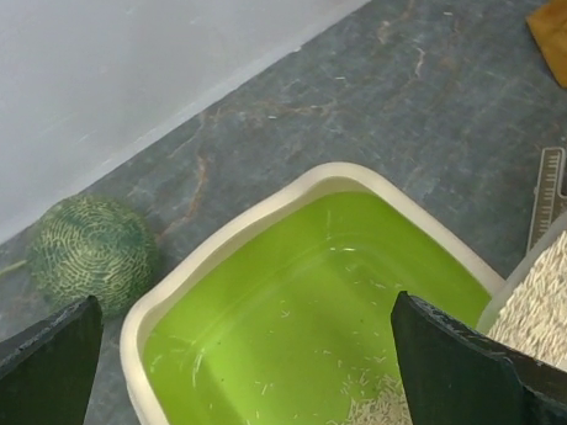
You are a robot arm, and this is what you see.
> I want to know how far pixel (x=247, y=260) is from pixel (x=122, y=21). Use inches. Tell me briefly.
Just about 10.6 inches.
> how far is it pixel (x=557, y=387) to pixel (x=15, y=79)
Use inches. Answer in a sentence.
I'd say 21.1 inches.
> Estimate depth: pixel (x=15, y=79). Use inches. Tell me briefly.
Looks like 19.7 inches.
> Which of pixel (x=207, y=418) and pixel (x=549, y=327) is at the front, depth-wise? Tell me briefly.
Should be pixel (x=549, y=327).
> Measure the straight-line distance from pixel (x=264, y=377) to pixel (x=207, y=418). Use inches. Answer in a sentence.
The distance is about 2.5 inches.
